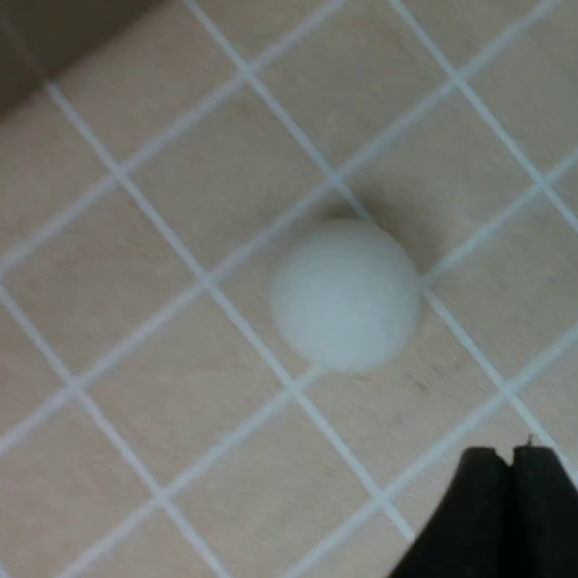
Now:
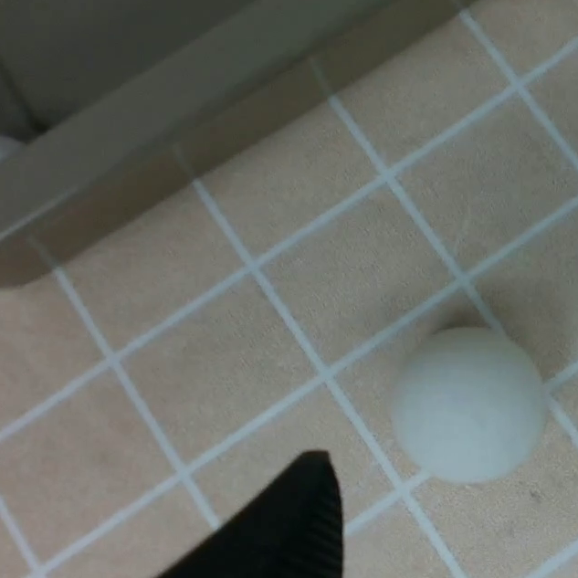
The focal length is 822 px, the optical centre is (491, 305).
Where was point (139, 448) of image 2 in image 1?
[24, 363]
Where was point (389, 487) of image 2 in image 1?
[280, 386]
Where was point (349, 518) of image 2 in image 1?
[243, 419]
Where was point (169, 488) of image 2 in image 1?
[62, 401]
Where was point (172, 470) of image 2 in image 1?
[63, 384]
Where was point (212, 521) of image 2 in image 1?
[108, 430]
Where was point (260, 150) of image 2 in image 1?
[119, 58]
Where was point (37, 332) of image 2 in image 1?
out of view
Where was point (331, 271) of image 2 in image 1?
[203, 178]
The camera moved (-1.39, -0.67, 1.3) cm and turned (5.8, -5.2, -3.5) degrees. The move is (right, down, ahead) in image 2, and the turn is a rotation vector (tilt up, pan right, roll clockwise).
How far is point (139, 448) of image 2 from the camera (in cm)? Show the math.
Same point in image 1: (24, 363)
Lens distortion: small
With the camera's turn undone = (24, 363) rotated by (-5.8, 5.2, 3.5) degrees = (109, 417)
Disparity in y = 417 - 448 = -31 px
Pixels from centre = 417 - 305 = 112 px
Depth = (focal length * move down - pixels from centre * move ahead) / disparity = (822 * (-0.67) - 112 * 1.3) / (-31) = (-550.74 - 145.6) / (-31) = -696.34 / (-31) = 22.5 cm
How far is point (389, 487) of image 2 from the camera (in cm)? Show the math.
Same point in image 1: (280, 386)
Lens distortion: small
With the camera's turn undone = (280, 386) rotated by (-5.8, 5.2, 3.5) degrees = (348, 458)
Disparity in x = 348 - 389 = -41 px
Pixels from centre = 348 - 491 = -143 px
Depth = (focal length * move right - pixels from centre * move ahead) / disparity = (822 * (-1.39) - (-143) * 1.3) / (-41) = (-1142.58 - (-185.9)) / (-41) = -956.68 / (-41) = 23.3 cm
